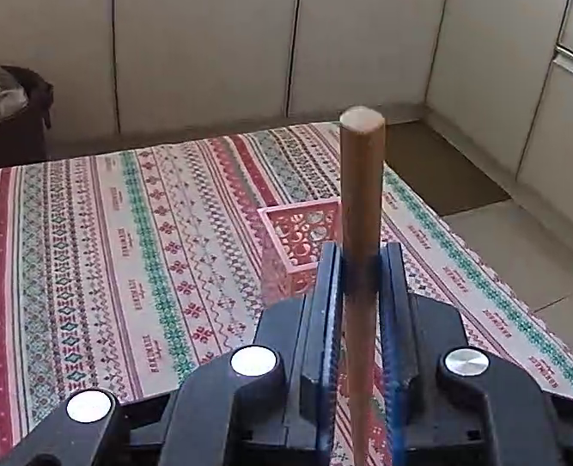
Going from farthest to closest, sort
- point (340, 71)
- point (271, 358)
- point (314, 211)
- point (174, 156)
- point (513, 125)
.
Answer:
point (340, 71) > point (513, 125) > point (174, 156) > point (314, 211) > point (271, 358)

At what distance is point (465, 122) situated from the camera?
124.2 cm

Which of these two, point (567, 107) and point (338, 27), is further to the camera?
point (338, 27)

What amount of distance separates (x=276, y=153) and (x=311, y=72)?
0.585m

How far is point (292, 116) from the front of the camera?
125.6cm

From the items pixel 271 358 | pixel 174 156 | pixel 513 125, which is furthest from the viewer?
pixel 513 125

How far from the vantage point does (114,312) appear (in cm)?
46.4

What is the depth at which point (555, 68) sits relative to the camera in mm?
925

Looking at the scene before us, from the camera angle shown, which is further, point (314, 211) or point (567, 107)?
point (567, 107)

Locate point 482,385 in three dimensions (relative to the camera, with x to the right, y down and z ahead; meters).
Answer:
(0.028, 0.024, 0.074)

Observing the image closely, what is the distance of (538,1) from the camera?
0.915 m

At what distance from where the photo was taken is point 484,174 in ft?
4.145

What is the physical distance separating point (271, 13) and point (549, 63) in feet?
1.964

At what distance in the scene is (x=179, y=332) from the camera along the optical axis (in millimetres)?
457

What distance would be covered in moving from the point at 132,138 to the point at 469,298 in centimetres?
86.0

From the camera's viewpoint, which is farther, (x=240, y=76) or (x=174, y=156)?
(x=240, y=76)

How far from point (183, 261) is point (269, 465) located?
461 mm

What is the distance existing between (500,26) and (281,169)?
0.712 m

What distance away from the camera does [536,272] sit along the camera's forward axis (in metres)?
0.996

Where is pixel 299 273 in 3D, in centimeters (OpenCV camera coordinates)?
(0.9, 3.1, 39.6)

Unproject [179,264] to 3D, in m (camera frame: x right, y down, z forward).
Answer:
(-0.106, 0.033, 0.520)

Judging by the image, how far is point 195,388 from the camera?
79 millimetres

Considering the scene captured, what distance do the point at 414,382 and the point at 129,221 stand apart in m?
0.514
